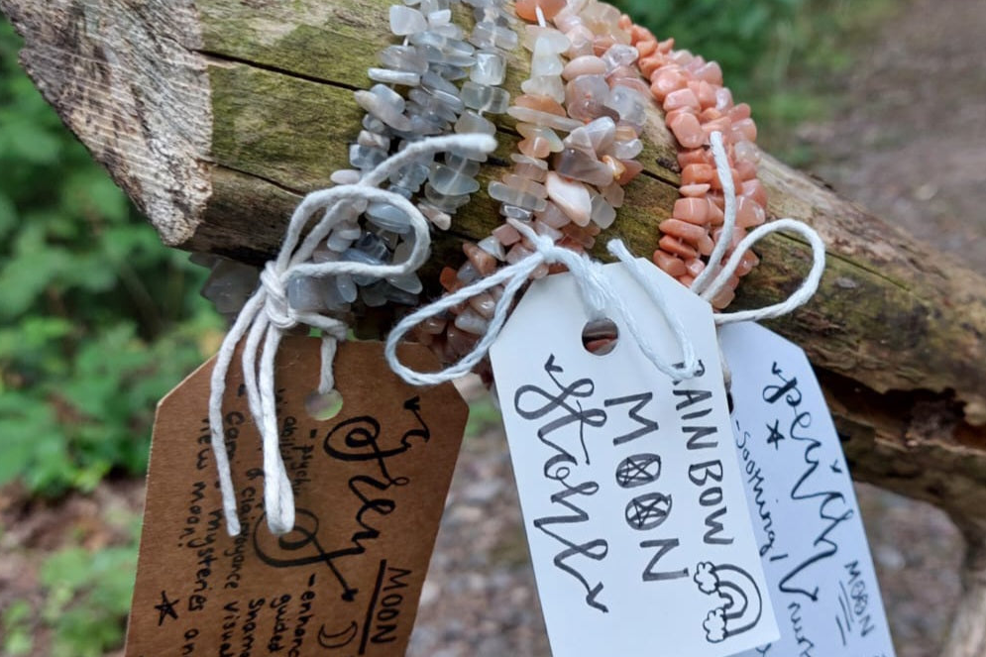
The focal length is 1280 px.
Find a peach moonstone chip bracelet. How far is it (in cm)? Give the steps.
Pixel: (698, 167)
Edges: (671, 40), (725, 305)
Span in the image = sqrt((725 - 671)^2 + (305 - 40)^2) = 270 px
Physical span ≈ 4.2 cm
Depth = focal length * physical span / span in the image = 1280 * 4.2 / 270 = 19.9 cm
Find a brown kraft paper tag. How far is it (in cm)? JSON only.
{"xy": [268, 602], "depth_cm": 19.2}
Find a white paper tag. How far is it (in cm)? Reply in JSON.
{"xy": [823, 613], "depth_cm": 23.0}
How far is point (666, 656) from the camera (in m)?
0.19
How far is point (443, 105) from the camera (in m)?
0.17
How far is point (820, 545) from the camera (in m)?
0.23
